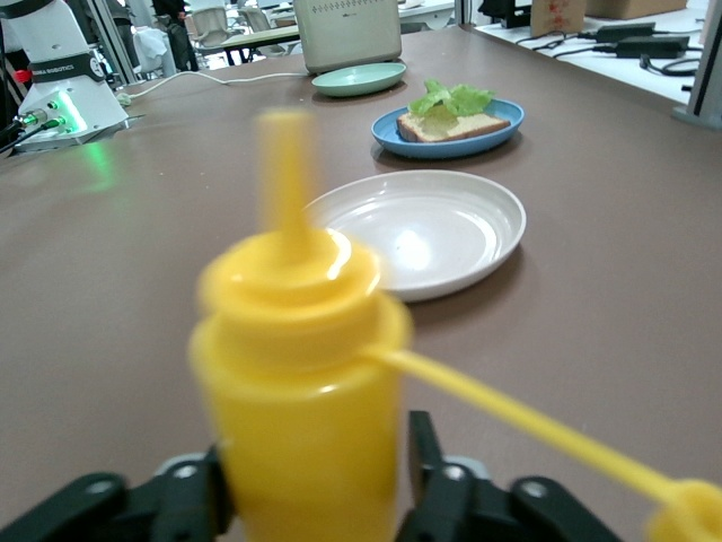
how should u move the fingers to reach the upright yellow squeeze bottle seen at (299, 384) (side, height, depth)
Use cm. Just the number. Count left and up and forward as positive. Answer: (0.5, 3.9, -5.4)
